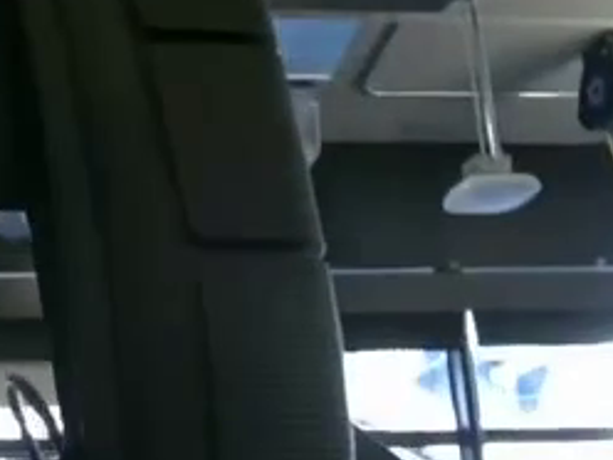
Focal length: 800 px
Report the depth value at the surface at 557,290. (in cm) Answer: Estimated at 448.1cm.
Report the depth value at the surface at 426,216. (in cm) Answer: Estimated at 450.7cm.
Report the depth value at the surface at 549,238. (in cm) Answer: Estimated at 461.8cm.
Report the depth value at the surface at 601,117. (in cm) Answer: Estimated at 421.0cm.
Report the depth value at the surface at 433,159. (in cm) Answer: Estimated at 462.7cm.
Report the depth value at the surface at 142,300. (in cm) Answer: Estimated at 7.6cm.
